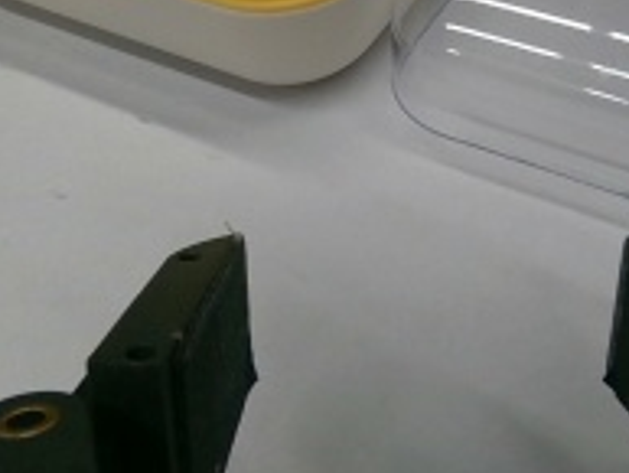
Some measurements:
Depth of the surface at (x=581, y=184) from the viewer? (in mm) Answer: 147 mm
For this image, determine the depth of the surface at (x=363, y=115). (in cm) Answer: 16.7 cm
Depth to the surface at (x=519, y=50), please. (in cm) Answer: 17.3 cm
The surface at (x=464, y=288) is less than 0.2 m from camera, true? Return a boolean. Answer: true
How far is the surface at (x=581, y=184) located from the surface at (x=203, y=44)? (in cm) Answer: 9.0 cm
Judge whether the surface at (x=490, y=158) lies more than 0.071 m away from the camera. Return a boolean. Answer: true
